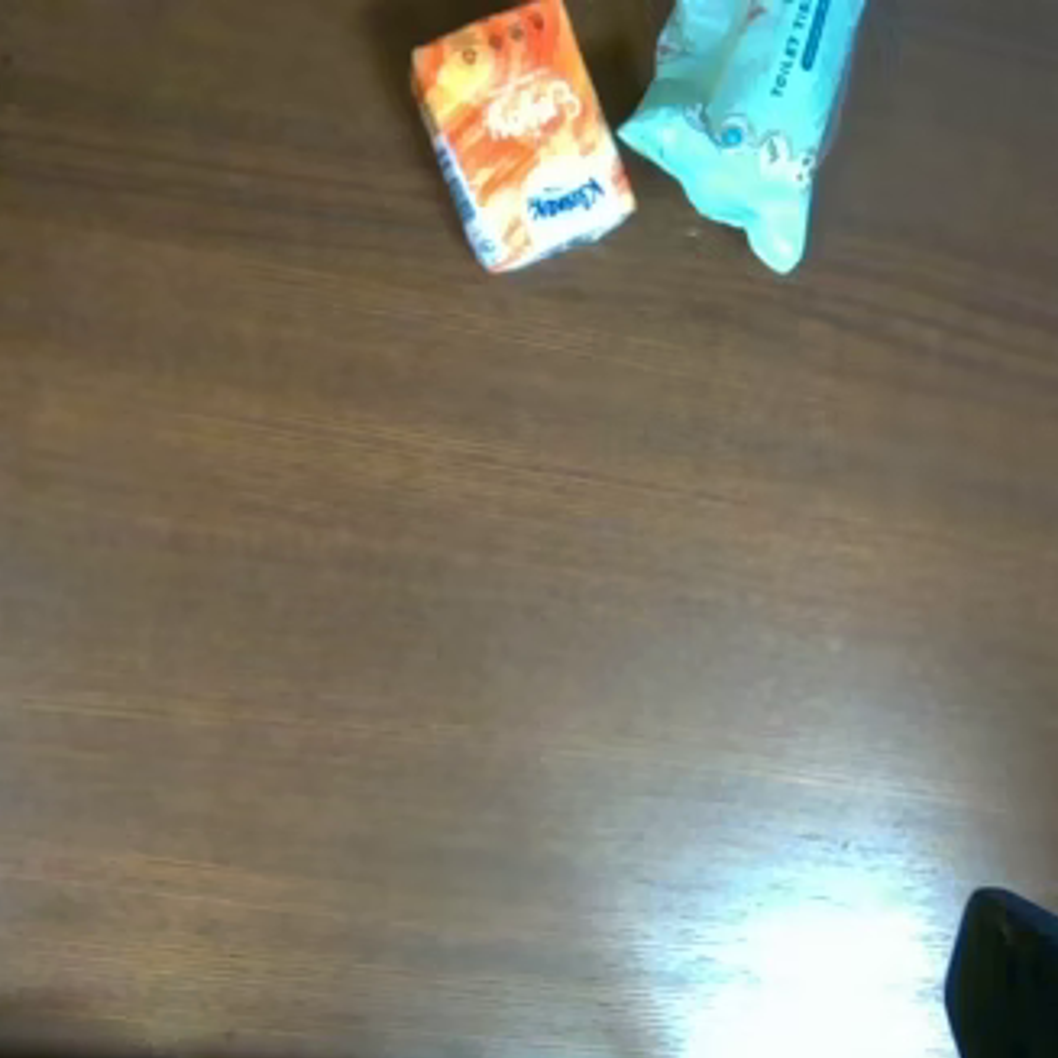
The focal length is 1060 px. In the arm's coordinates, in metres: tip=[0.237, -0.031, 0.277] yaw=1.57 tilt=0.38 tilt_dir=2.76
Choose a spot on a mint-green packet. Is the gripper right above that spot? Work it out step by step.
Mint-green packet: at (736, 114)
Going straight down, the gripper lands at: (318, 597)
Error right in the image ≈ 0.133 m
Error up in the image ≈ 0.161 m
Image right, in the arm's axes = (cos(yaw), sin(yaw)) = (cos(1.57), sin(1.57)) = (0.001, 1.000)
Image up, in the arm's axes = (-sin(yaw), cos(yaw)) = (-1.000, 0.001)
Move = error right × image right + error up × image up = 0.133 × (0.001, 1.000) + 0.161 × (-1.000, 0.001) = (-0.161, 0.133) m
Goal = tip + move = (0.237, -0.031) + (-0.161, 0.133) = (0.076, 0.102) m
Distance to move = √((-0.161)² + 0.133²) = 0.209 m
Lined up (within 0.02 m)? 0.209 ≥ 0.02, so no
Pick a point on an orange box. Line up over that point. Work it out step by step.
Orange box: at (506, 95)
Going straight down, the gripper lands at: (318, 597)
Error right in the image ≈ 0.061 m
Error up in the image ≈ 0.168 m
Image right, in the arm's axes = (cos(yaw), sin(yaw)) = (cos(1.57), sin(1.57)) = (0.001, 1.000)
Image up, in the arm's axes = (-sin(yaw), cos(yaw)) = (-1.000, 0.001)
Move = error right × image right + error up × image up = 0.061 × (0.001, 1.000) + 0.168 × (-1.000, 0.001) = (-0.168, 0.061) m
Goal = tip + move = (0.237, -0.031) + (-0.168, 0.061) = (0.069, 0.030) m
Distance to move = √((-0.168)² + 0.061²) = 0.179 m
Lined up to begin with (within 0.02 m)? 0.179 ≥ 0.02, so no
